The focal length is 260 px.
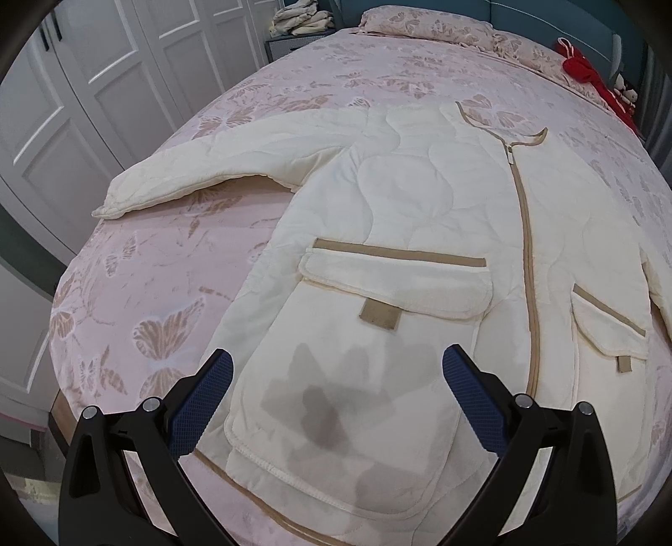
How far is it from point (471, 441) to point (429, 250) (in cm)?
16.7

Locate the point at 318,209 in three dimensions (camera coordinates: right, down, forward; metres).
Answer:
(-0.017, -0.062, 0.250)

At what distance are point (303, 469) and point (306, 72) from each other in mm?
772

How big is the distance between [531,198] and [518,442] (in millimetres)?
310

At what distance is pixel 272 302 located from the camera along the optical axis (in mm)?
208

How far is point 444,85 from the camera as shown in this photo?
443 mm

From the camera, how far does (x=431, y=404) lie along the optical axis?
0.515 feet

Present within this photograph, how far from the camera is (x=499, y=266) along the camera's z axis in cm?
20.9

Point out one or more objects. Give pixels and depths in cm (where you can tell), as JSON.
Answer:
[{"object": "red garment", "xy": [587, 71]}, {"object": "pink bed", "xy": [168, 260], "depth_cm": 25.8}, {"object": "cream quilted jacket", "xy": [420, 218], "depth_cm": 23.9}]

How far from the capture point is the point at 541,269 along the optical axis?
0.647 feet

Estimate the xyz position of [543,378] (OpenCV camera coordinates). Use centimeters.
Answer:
(17.2, 8.7, 14.8)

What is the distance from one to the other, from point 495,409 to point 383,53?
0.938 metres

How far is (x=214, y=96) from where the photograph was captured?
1044mm

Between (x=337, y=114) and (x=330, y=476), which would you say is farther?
(x=337, y=114)

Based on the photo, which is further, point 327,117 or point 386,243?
point 327,117

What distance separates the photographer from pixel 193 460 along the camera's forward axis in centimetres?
15.1

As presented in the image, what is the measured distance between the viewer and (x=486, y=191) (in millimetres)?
253

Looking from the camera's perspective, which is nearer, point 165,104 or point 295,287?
point 295,287
